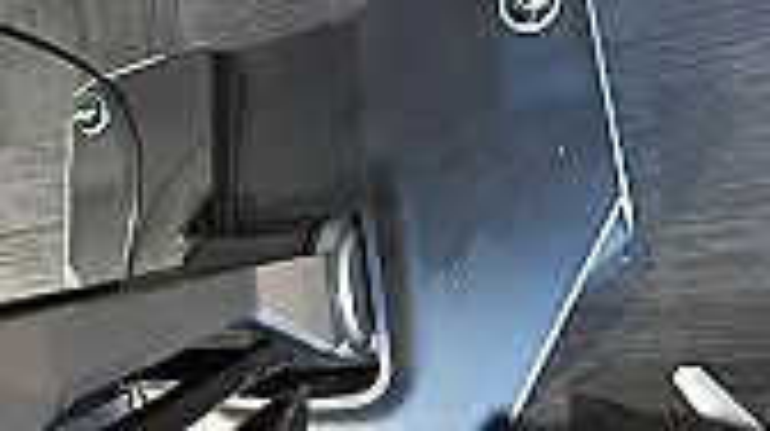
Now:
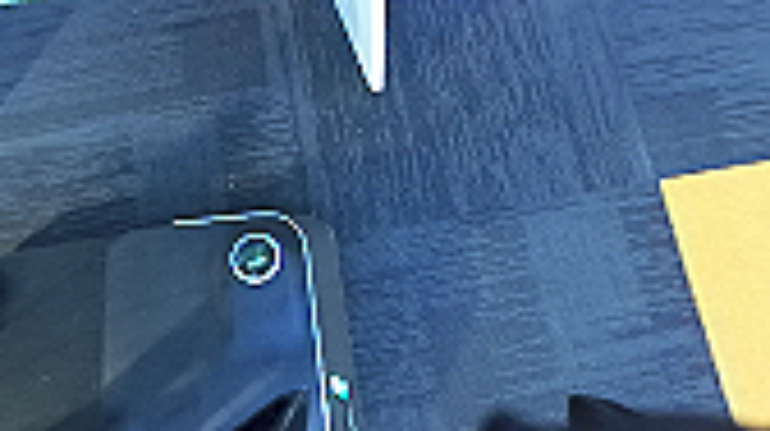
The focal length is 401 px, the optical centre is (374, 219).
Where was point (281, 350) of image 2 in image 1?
[564, 101]
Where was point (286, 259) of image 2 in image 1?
[567, 2]
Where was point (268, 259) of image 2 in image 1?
[548, 1]
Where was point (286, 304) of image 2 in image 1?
[567, 52]
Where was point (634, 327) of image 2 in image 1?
out of view
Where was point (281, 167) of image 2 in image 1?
out of view
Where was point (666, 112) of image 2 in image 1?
out of view
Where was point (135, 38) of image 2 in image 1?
out of view
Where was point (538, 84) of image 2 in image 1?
out of view
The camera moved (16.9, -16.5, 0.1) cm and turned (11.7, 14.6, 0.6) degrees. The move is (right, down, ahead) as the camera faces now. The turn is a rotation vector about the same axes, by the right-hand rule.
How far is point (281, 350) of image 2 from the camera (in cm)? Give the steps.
In image 1: (564, 101)
Lens distortion: small
Without the rotation = (564, 101) rotated by (-11.7, -14.6, -0.6) degrees = (445, 191)
Shift in x = 445 - 281 = 164 px
Pixels from centre = 445 - 374 = 71 px
Depth = (focal length * move right - pixels from centre * move ahead) / shift = (401 * 16.9 - 71 * 0.1) / 164 = (6776.9 - 7.1) / 164 = 6769.8 / 164 = 41.3 cm
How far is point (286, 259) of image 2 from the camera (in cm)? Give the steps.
In image 1: (567, 2)
Lens distortion: small
Without the rotation = (567, 2) rotated by (-11.7, -14.6, -0.6) degrees = (441, 110)
Shift in x = 441 - 286 = 155 px
Pixels from centre = 441 - 374 = 67 px
Depth = (focal length * move right - pixels from centre * move ahead) / shift = (401 * 16.9 - 67 * 0.1) / 155 = (6776.9 - 6.7) / 155 = 6770.2 / 155 = 43.7 cm
